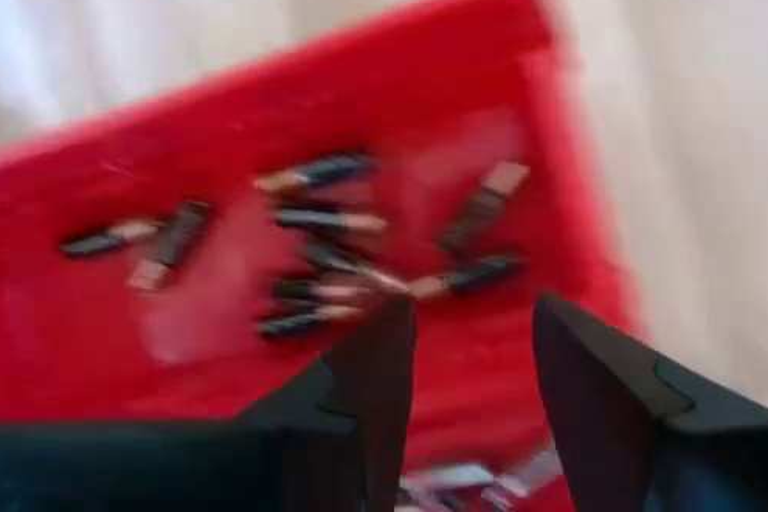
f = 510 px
**Question:** relative to the batteries at (320, 219), is the red tray at (28, 359) left or right in the picture?
**Answer:** left

**Question:** Please state whether the red tray at (28, 359) is down or up from the batteries at (320, 219) in the image frame.
**Answer:** down

